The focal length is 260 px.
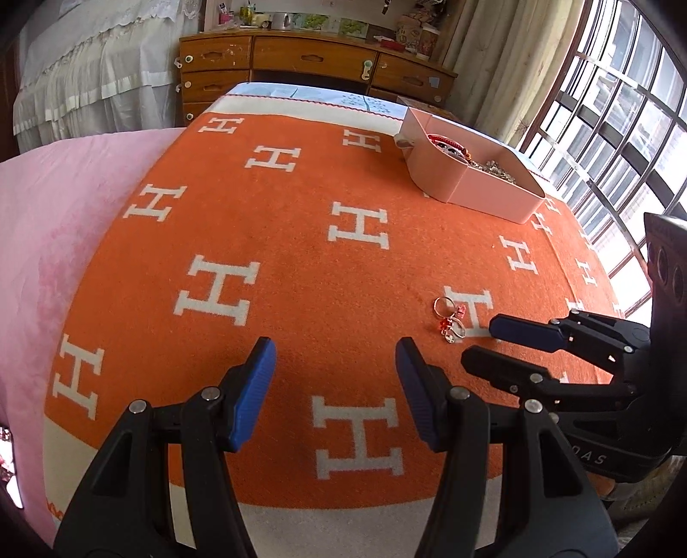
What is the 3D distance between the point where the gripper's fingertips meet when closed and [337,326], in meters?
0.040

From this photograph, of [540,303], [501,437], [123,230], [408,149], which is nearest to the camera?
[501,437]

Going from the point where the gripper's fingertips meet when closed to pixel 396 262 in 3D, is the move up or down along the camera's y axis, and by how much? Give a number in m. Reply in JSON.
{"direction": "up", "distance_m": 0.042}

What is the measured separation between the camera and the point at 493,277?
22.6cm

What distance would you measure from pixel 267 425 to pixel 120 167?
636 mm

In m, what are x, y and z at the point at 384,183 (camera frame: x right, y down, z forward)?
(0.053, -0.096, 0.274)

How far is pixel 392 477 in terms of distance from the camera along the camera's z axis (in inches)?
4.65

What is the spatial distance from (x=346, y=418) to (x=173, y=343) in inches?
4.58

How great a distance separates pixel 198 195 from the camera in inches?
8.45

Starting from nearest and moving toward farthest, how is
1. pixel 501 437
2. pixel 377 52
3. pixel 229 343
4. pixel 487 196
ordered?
1. pixel 501 437
2. pixel 229 343
3. pixel 487 196
4. pixel 377 52

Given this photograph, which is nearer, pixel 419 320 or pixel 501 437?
pixel 501 437

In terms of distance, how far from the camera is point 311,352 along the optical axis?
0.514ft

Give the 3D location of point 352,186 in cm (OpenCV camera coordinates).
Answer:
(1.7, -8.7, 26.0)

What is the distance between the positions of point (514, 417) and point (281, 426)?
0.117 metres

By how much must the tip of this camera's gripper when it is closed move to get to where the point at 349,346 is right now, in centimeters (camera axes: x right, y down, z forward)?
(0.9, 1.3, 3.3)

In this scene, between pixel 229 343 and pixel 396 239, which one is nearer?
pixel 229 343

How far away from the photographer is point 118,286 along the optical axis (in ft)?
0.490

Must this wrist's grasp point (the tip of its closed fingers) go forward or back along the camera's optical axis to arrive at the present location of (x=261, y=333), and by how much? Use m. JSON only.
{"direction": "forward", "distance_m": 0.027}

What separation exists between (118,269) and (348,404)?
197mm

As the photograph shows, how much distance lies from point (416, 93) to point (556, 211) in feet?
3.486

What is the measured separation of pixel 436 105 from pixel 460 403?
149.8cm

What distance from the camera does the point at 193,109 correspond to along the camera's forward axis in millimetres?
1088

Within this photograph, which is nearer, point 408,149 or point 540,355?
point 540,355

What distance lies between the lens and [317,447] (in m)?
0.124

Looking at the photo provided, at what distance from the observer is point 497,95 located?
0.731 metres

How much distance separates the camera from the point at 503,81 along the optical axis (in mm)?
675

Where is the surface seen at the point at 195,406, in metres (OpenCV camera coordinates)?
(-0.044, 0.042, 0.066)
